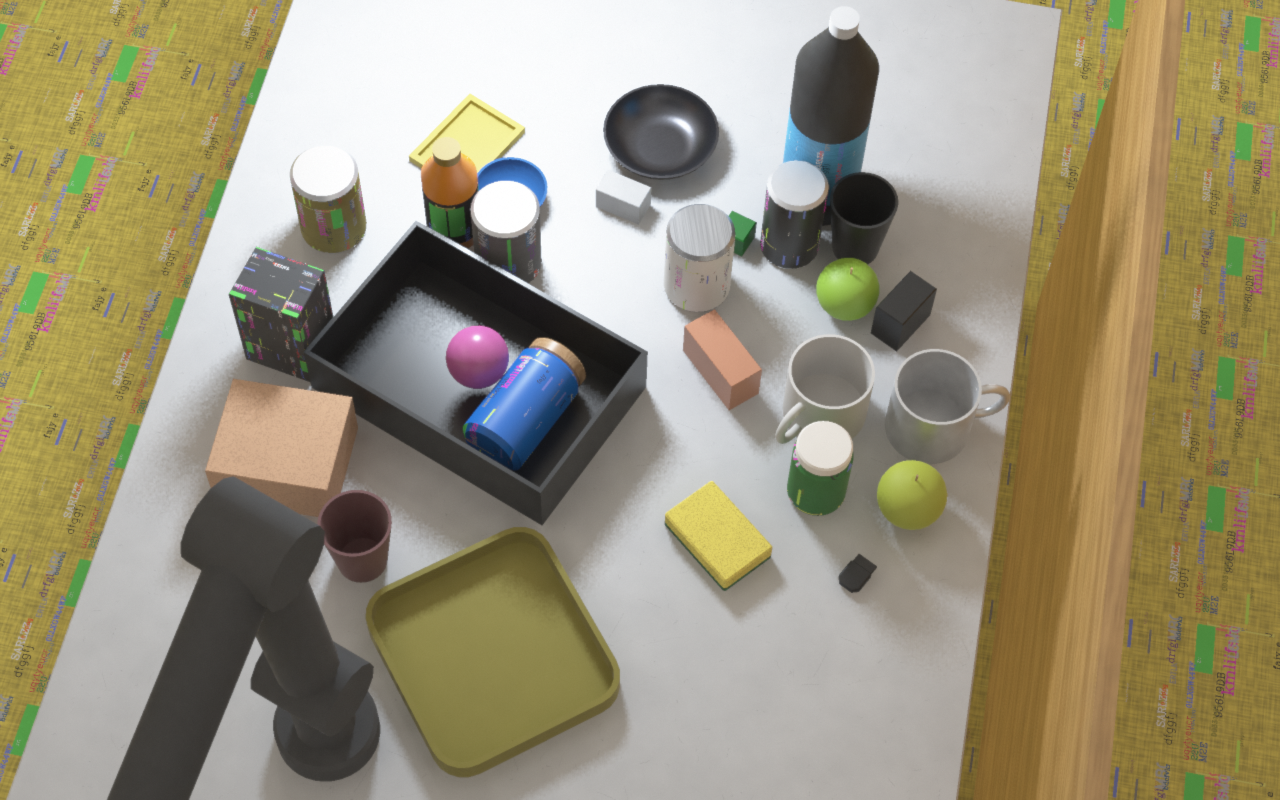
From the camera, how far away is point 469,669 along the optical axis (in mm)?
2186

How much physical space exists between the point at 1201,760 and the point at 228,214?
1.434 meters

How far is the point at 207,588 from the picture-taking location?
67.35 inches

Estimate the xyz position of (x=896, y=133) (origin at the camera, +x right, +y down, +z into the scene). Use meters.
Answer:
(0.297, -0.309, 2.528)

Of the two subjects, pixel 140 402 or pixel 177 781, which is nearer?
pixel 177 781

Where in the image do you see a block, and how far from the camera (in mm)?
(903, 311), 2341 mm

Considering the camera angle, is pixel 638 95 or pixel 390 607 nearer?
pixel 390 607

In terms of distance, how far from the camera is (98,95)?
3.352 m

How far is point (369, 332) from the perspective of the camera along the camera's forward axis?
2.379 metres

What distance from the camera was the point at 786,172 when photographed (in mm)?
2348

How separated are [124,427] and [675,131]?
1005mm

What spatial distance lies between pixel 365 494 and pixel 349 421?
112mm

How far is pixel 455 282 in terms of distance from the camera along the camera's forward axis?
2.413 m

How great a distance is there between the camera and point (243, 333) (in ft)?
7.581

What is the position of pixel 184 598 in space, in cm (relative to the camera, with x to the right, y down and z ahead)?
(-46.4, 20.2, 222.2)

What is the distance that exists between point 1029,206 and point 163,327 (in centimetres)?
131.9

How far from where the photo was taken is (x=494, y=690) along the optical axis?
7.139 feet

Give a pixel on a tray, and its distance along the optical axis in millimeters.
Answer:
(492, 651), 2197 millimeters

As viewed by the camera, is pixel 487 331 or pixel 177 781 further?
pixel 487 331
